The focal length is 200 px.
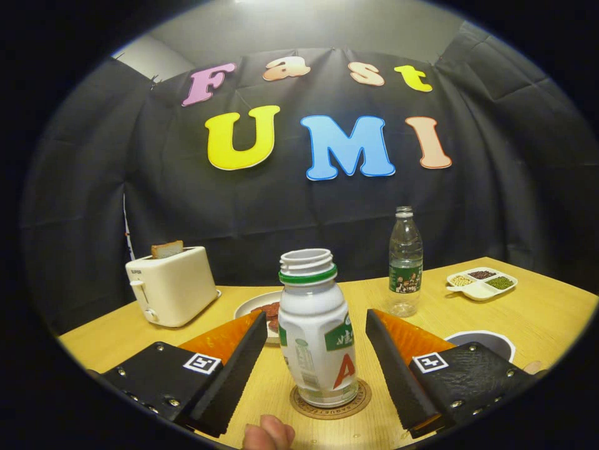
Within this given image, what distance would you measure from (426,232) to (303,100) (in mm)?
793

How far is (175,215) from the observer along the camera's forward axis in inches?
28.08

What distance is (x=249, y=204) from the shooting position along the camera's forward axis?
72.2 cm

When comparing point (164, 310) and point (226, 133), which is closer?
point (164, 310)

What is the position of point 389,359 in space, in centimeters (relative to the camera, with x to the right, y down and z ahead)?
(4.4, 8.0, 7.6)

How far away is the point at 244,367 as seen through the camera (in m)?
0.081

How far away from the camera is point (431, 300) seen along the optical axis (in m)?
0.317

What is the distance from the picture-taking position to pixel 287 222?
0.720 meters

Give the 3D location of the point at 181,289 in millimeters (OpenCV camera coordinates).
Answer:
(-242, 144, 346)

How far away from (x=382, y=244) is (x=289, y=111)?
702mm

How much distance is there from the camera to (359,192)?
705 mm

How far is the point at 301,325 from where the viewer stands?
0.103 m

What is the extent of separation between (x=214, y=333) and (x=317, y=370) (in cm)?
7.1

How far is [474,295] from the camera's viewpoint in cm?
26.4

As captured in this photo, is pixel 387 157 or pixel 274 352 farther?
pixel 387 157

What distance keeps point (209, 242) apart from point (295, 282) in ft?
2.308

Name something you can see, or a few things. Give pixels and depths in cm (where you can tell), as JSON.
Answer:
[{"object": "clear water bottle", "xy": [405, 262]}, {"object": "cream toaster", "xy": [171, 284], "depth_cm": 31.9}, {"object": "cup", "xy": [486, 340]}, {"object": "round coaster", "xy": [334, 412]}, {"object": "wooden desk", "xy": [540, 309]}, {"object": "white juice bottle", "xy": [315, 331], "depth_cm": 10.1}]

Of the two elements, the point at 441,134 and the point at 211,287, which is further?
the point at 441,134
